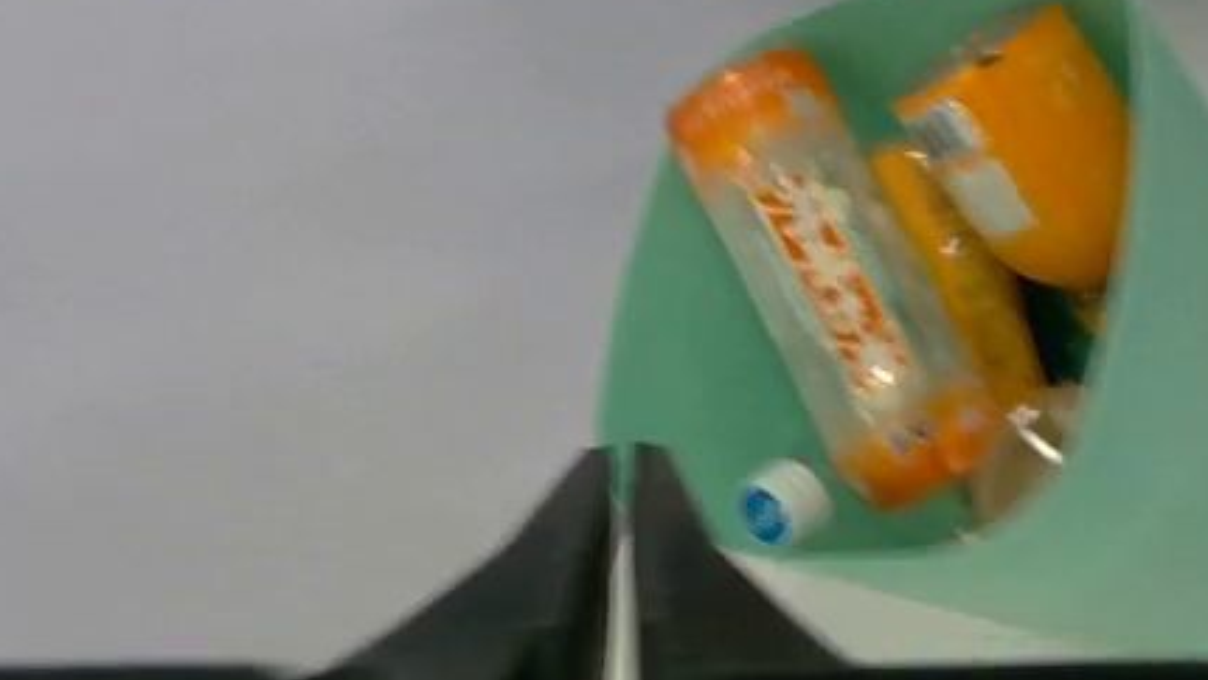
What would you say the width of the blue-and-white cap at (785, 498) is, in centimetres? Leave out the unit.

3.2

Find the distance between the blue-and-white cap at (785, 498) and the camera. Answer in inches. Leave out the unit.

16.2

